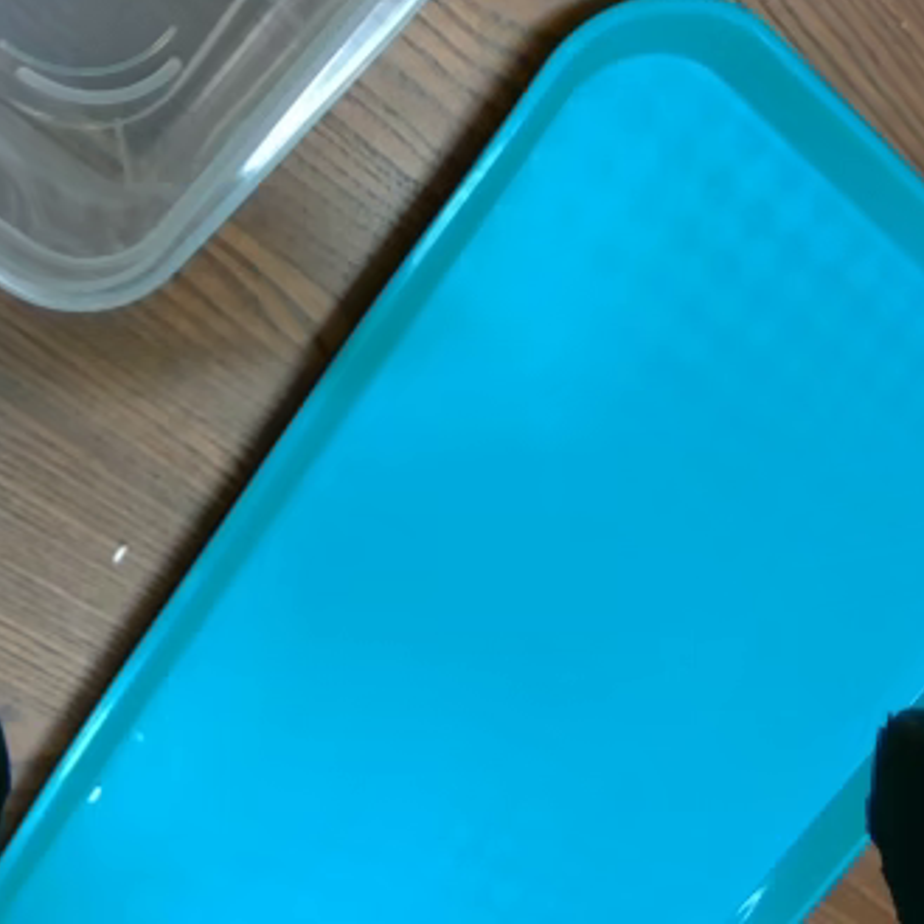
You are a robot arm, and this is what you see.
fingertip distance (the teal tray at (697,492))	9.4 inches
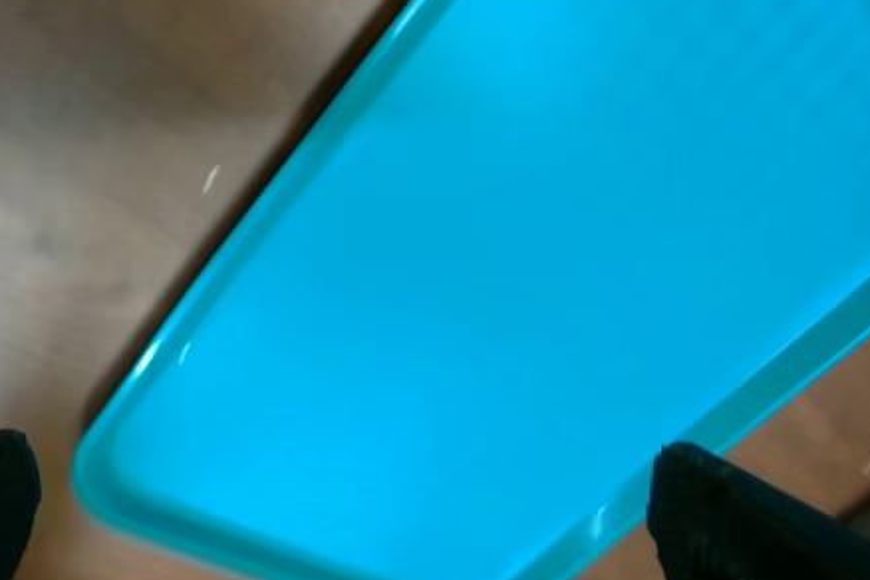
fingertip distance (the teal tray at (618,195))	9.3 inches
